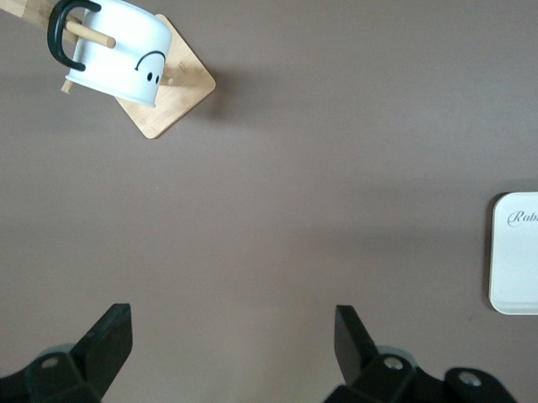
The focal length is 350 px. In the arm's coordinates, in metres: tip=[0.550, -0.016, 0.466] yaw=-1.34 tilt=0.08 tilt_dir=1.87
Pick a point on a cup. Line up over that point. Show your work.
Cup: pixel (126, 70)
Spot straight below the gripper: (271, 202)
Offset right in the image ≈ -0.126 m
Offset up in the image ≈ 0.167 m
Image right, in the arm's axes = (cos(yaw), sin(yaw)) = (cos(-1.34), sin(-1.34)) = (0.229, -0.973)
Image up, in the arm's axes = (-sin(yaw), cos(yaw)) = (0.973, 0.229)
Move = offset right × image right + offset up × image up = -0.126 × (0.229, -0.973) + 0.167 × (0.973, 0.229) = (0.134, 0.161) m
Target = tip + move = (0.550, -0.016) + (0.134, 0.161) = (0.684, 0.145) m
Distance to move = √(0.134² + 0.161²) = 0.209 m
Lined up before moving (within 0.02 m)? 0.209 ≥ 0.02, so no
